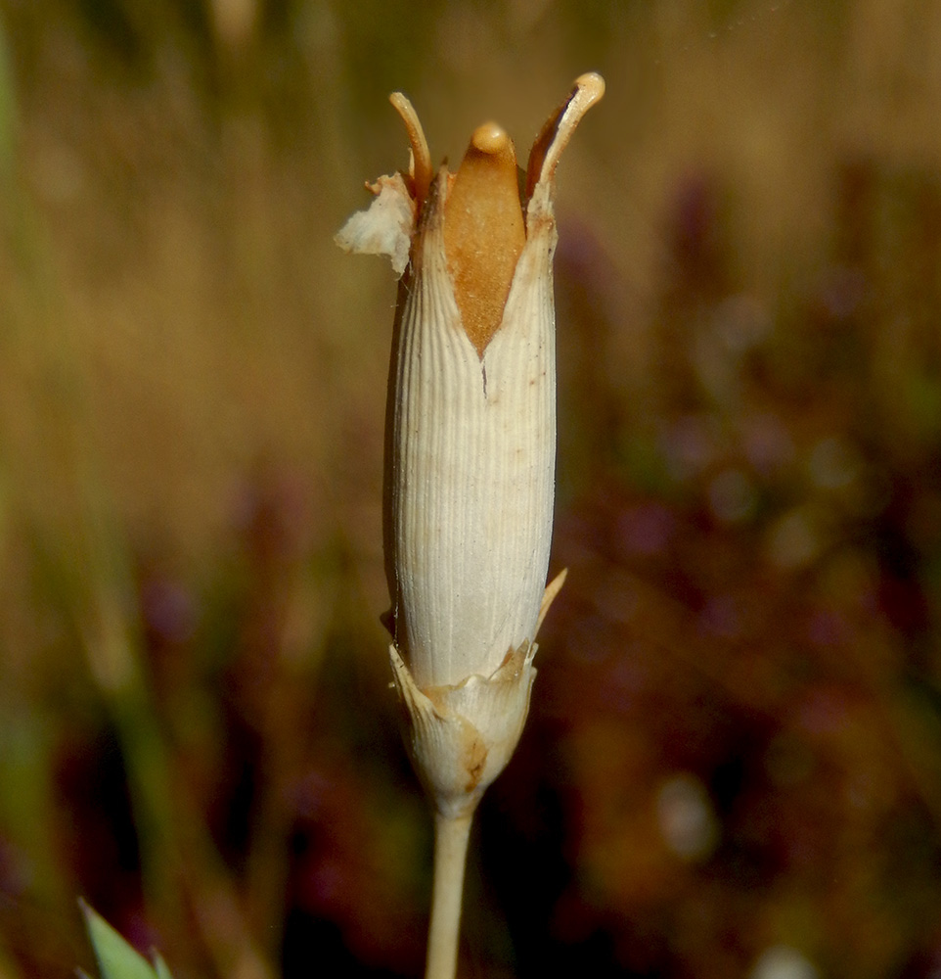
the tan dried husk distance to camera	5 centimetres
distance from camera to the orange-brown flower center	5 centimetres
camera-to-pixel (x=364, y=231) distance	5 centimetres
